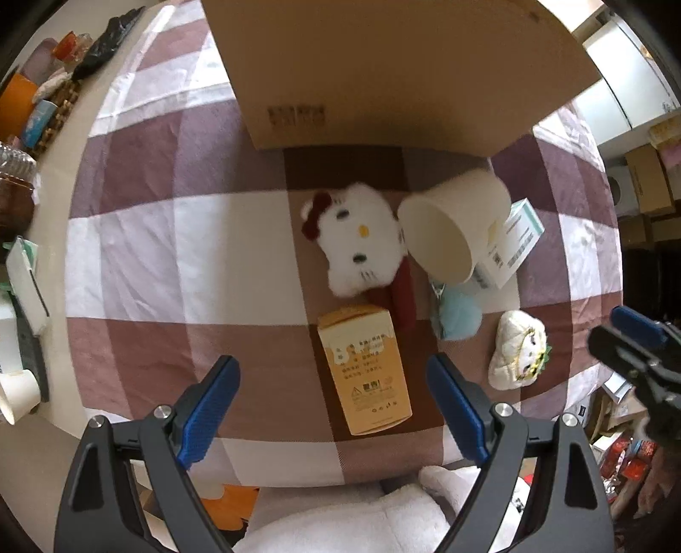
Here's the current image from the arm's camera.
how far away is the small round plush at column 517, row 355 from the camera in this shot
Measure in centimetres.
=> 18 cm
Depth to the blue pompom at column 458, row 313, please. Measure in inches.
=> 7 in
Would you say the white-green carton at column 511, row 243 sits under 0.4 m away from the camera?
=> Yes
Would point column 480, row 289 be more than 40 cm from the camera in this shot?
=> No
